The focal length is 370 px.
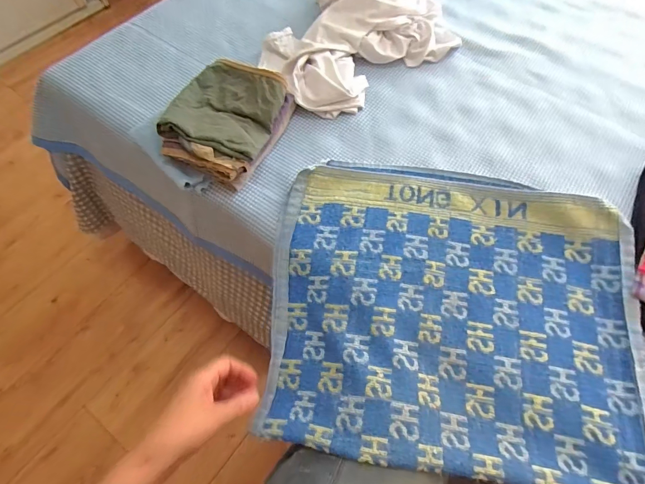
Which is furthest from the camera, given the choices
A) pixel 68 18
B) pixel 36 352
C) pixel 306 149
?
pixel 68 18

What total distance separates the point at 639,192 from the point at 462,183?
24.6 cm

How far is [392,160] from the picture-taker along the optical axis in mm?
518

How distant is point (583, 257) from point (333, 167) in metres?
0.332

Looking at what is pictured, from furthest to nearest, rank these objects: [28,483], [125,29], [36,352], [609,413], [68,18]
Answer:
[68,18] > [36,352] > [28,483] > [125,29] > [609,413]

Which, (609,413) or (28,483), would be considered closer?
(609,413)

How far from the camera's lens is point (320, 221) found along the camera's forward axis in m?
0.465

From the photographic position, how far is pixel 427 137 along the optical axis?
545mm

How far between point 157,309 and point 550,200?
86.3cm

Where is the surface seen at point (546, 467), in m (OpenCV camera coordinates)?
(0.218, 0.220, 0.359)

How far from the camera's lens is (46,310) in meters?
0.888

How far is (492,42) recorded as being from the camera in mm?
656

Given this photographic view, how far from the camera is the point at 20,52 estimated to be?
1.130m

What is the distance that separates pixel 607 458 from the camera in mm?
363

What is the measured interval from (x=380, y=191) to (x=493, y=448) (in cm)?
31.1

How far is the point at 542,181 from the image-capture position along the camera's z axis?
0.517m

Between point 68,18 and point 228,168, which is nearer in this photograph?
point 228,168

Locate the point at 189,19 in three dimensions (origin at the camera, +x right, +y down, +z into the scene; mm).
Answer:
(-229, -381, 632)

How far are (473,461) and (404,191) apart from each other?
1.016 ft

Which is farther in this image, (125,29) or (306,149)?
(125,29)

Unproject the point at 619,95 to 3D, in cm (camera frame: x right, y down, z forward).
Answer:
(47.5, -23.4, 59.0)

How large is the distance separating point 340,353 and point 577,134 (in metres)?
0.483

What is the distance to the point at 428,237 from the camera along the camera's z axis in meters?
0.461
